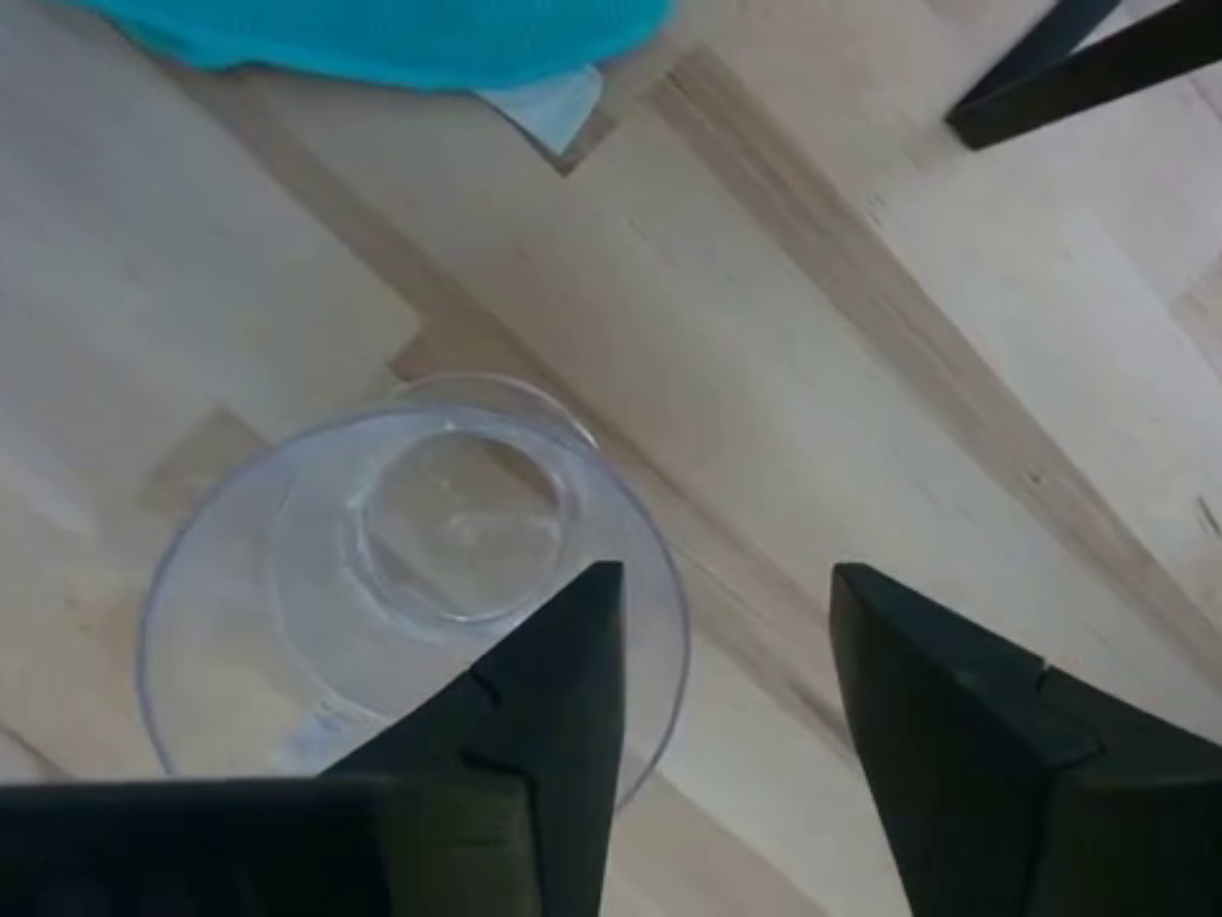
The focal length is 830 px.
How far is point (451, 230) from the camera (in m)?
0.18
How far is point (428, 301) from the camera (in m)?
0.18
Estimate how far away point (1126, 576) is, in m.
0.22
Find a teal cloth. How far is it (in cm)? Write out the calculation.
Position in the image: (400, 42)
Edge pixels: (143, 44), (637, 44)
Size in the image = 637 - 143 = 494 px
Physical size ≈ 9.4 cm
Distance from the camera = focal length · physical size / size in the image = 830 · 9.4 / 494 = 15.8 cm
